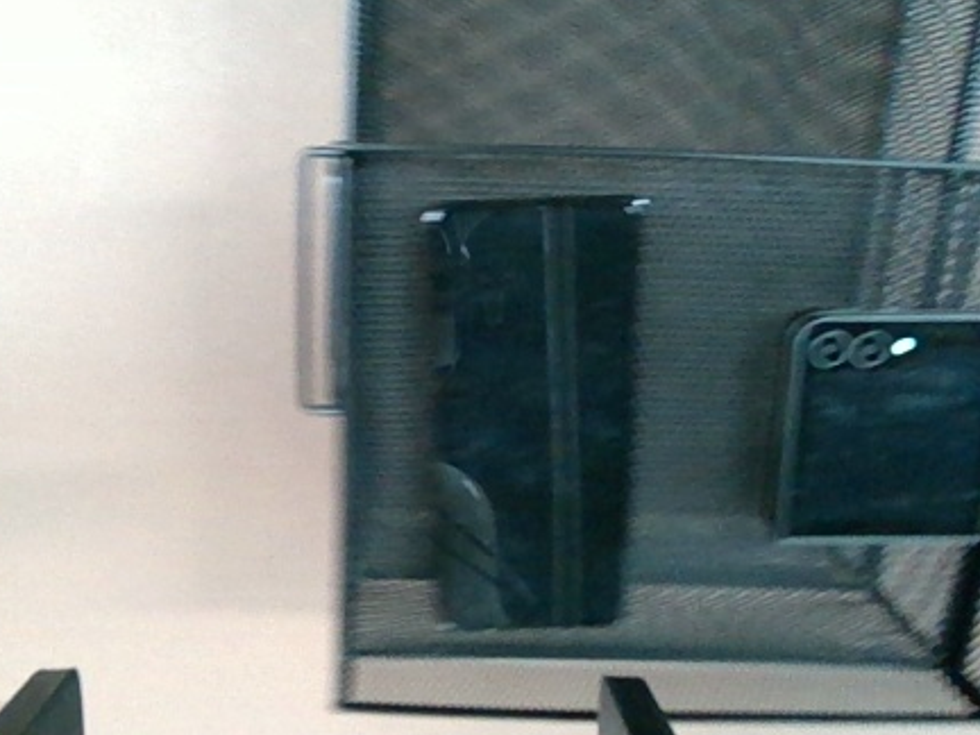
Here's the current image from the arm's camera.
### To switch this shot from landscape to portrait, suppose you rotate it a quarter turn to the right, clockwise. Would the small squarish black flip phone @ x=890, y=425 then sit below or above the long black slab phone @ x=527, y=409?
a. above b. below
b.

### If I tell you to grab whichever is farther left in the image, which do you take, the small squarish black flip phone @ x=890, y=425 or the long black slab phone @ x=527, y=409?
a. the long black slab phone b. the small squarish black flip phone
a.

